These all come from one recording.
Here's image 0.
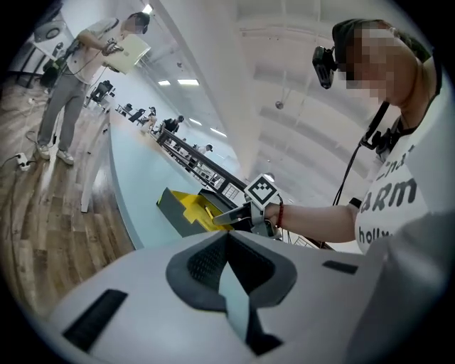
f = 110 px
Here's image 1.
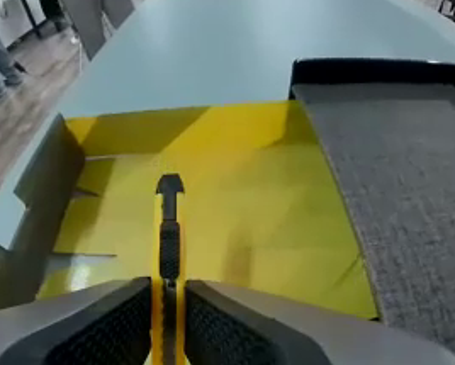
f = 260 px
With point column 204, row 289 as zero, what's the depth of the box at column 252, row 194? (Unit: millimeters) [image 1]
roughly 84 mm
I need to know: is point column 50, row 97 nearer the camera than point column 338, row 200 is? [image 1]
no
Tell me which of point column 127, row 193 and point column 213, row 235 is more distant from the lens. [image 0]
point column 127, row 193
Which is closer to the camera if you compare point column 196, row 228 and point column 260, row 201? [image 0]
point column 196, row 228
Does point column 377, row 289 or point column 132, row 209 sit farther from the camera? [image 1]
point column 132, row 209
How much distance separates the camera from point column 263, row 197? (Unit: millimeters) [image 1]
roughly 184 mm
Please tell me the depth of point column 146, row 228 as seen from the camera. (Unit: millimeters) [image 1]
roughly 172 mm
